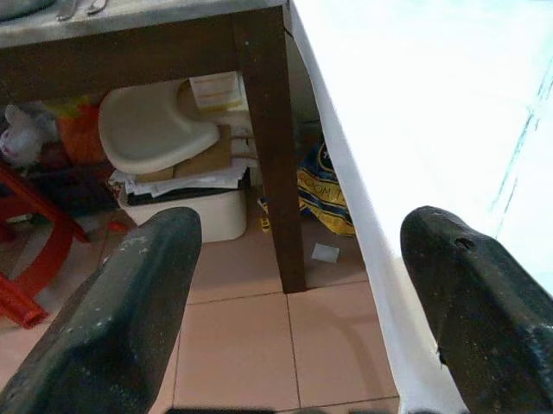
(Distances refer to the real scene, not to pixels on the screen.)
Compute the norm of the vector from the spot at column 29, row 20 to the spot at column 87, row 280. Roughly is fine. Answer: It's about 463 mm.
How far off is the spot at column 29, row 20 from whoever took this picture? Roughly is fine. Answer: 391 mm or so.
What distance is the spot at column 87, row 280 from the camera at? Roughly is fine. Answer: I'd estimate 64 mm.
Can you tell how far the spot at column 145, row 75 is from the camera? Roughly is fine. Answer: The depth is 432 mm.
Please tell me whether the spot at column 484, row 292 or the spot at column 253, row 220 is farther from the camera. Answer: The spot at column 253, row 220.
